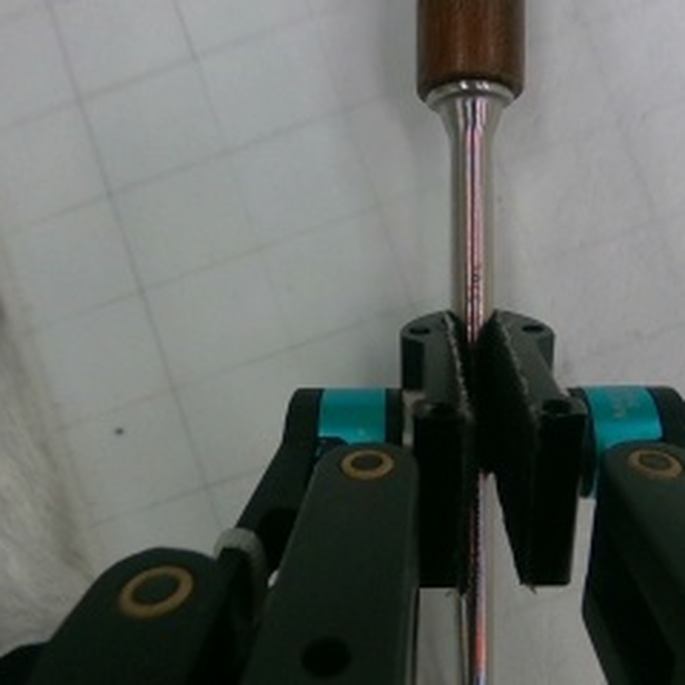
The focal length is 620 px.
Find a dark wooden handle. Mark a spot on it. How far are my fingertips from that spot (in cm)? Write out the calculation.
Where the fingertips would meet: pixel (456, 378), depth: about 11.2 cm
Dark wooden handle: pixel (469, 29), depth: about 8.7 cm
Forward = object depth - fingertip depth = 8.7 - 11.2 = -2.5 cm
Right of the fingertips: about 0.0 cm
Down from the fingertips: about -5.0 cm
Distance = sqrt(forward^2 + right^2 + down^2) = sqrt((-2.5)^2 + 0.0^2 + (-5.0)^2) = 5.6 cm
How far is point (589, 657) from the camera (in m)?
0.113
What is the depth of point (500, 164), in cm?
11.5
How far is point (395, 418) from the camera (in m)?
0.080
